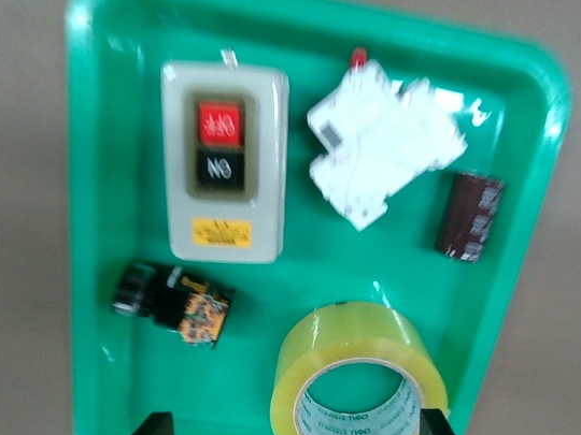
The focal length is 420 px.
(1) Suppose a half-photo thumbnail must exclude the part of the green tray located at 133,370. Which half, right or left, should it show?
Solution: right
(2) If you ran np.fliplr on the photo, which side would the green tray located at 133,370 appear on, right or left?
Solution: right
